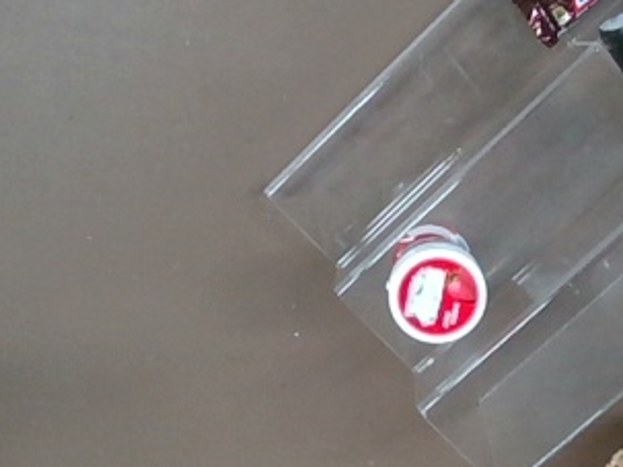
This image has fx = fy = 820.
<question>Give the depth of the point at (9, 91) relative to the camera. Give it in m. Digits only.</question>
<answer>0.606</answer>
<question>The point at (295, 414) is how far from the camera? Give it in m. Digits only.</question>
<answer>0.636</answer>
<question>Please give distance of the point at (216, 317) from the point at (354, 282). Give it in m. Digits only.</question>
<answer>0.142</answer>
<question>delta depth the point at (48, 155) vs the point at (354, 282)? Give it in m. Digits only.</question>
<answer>0.085</answer>
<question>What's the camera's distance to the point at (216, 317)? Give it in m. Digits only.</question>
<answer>0.626</answer>
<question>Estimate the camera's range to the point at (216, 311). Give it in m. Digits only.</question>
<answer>0.625</answer>
